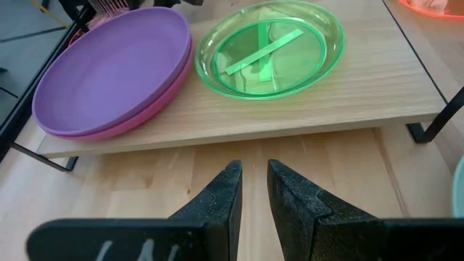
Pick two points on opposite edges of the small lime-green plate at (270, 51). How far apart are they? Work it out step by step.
True size ≈ 15.7 cm
Opposite edges: (197, 68), (343, 31)
Size in pixels = √((343 − 197)² + (68 − 31)²) = 151 px
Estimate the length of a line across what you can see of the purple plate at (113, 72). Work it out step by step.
True size ≈ 18.6 cm
Opposite edges: (34, 116), (188, 31)
Size in pixels = √((188 − 34)² + (116 − 31)²) = 176 px
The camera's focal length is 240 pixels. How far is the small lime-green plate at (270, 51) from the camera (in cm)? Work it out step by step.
Distance from the camera = focal length × true size / size in pixels = 240 × 15.7 / 151 = 25.0 cm
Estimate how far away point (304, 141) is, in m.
0.241
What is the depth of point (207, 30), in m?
0.315
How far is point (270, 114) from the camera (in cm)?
21.7
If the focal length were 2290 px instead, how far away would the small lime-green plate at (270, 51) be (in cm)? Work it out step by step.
Distance from the camera = focal length × true size / size in pixels = 2290 × 15.7 / 151 = 238.1 cm
